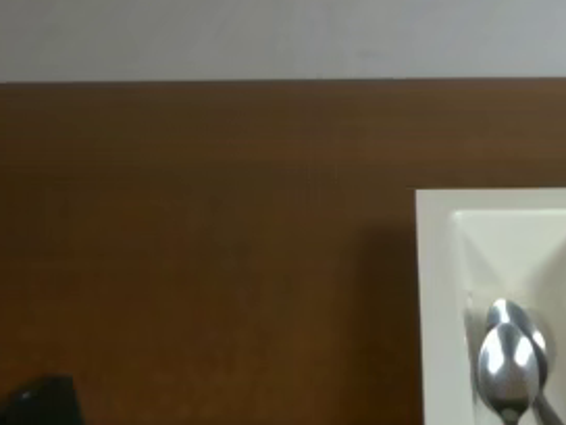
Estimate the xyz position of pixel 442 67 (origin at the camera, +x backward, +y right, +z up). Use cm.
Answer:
(-58.7, 14.3, 13.0)

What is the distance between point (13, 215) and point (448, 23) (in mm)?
366

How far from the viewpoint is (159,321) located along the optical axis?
0.374 m

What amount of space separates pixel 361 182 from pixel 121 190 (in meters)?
0.163

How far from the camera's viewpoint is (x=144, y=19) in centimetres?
61.3

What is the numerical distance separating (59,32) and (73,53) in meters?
0.021

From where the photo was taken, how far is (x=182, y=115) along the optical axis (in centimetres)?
57.8

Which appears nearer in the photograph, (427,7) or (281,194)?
(281,194)

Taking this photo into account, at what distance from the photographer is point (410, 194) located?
44.5cm

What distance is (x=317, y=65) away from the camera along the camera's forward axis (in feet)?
1.992

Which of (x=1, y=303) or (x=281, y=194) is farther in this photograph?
(x=281, y=194)

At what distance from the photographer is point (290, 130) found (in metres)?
0.537

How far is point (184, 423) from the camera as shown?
0.316m

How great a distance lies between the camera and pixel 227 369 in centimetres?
33.9

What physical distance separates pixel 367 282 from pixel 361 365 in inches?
2.37

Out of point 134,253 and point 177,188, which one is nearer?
point 134,253

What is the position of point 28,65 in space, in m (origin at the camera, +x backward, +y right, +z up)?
(-0.657, -0.227, 0.135)

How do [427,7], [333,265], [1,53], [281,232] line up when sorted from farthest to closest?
[1,53]
[427,7]
[281,232]
[333,265]

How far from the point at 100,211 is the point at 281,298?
0.521 ft

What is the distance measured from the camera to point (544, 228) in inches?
13.09

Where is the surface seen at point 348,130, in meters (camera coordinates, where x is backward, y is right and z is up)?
(-0.528, 0.052, 0.065)

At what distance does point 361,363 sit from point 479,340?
2.30 inches

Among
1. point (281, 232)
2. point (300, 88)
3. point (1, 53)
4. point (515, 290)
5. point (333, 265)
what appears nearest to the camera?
point (515, 290)
